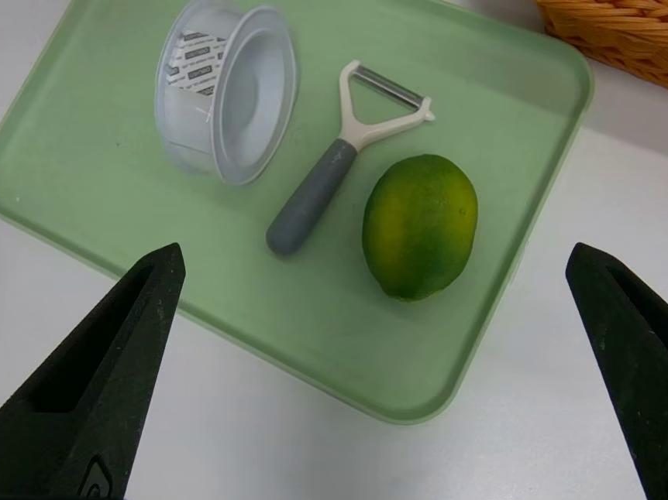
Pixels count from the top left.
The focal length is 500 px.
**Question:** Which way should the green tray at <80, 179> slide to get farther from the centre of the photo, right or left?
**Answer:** left

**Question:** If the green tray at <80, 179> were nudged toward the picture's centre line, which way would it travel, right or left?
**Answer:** right

